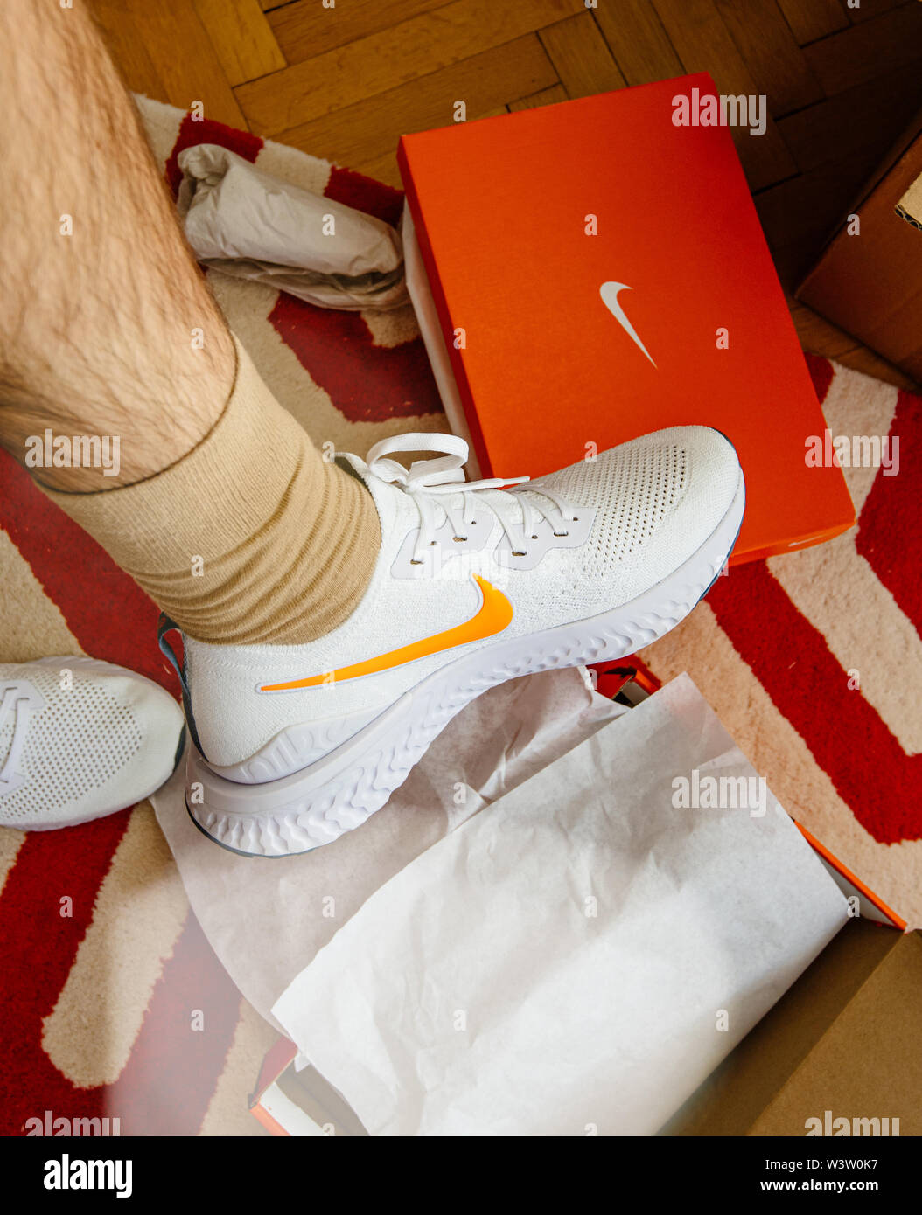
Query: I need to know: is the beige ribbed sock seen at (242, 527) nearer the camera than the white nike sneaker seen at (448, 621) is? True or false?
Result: True
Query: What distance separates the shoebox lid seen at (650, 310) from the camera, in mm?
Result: 528 millimetres
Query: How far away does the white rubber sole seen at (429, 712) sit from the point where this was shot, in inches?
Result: 18.9 inches
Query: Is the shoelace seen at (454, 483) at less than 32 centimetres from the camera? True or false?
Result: False
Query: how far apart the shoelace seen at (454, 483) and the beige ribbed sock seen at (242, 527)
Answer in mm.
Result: 180 millimetres
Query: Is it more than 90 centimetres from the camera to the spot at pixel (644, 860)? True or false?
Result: False
